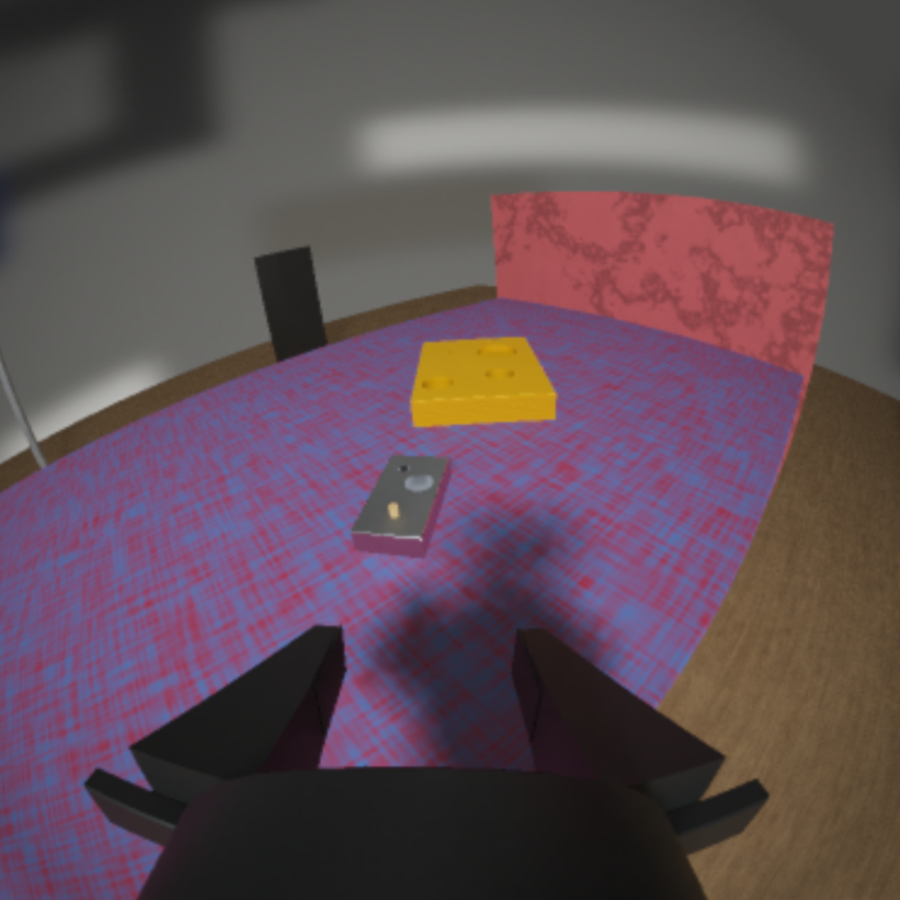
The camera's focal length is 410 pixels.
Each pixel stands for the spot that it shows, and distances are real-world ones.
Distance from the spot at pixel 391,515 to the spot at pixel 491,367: 0.24 m
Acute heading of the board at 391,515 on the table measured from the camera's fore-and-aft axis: 13°
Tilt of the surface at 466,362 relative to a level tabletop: 1°
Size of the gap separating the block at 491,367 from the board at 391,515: 0.07 m
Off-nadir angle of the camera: 58°
